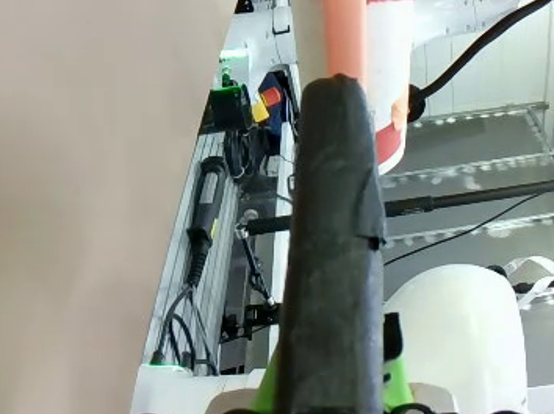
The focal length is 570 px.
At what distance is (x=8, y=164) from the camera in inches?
8.77

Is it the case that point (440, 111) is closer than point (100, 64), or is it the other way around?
point (100, 64)

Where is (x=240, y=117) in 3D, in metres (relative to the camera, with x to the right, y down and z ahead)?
(-0.065, -0.157, 0.990)

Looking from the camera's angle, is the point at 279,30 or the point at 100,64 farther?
the point at 279,30

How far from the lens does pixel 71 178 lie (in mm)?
277

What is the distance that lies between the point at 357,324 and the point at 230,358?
0.913 metres

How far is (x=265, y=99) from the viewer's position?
1.271 metres

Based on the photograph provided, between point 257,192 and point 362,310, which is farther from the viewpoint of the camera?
point 257,192

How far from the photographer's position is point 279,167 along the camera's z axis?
1339 millimetres

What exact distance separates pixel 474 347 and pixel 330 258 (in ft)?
1.043

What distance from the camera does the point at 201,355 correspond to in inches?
32.91

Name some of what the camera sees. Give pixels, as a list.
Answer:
- white roll (382, 21)

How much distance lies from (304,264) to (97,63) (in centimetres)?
24.3

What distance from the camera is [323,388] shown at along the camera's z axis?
0.338 ft

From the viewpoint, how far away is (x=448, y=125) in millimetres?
4481

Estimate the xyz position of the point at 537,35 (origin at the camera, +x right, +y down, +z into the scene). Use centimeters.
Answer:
(202.8, -131.9, 395.0)

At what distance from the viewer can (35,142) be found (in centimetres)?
24.6

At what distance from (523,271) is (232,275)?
40.04 inches
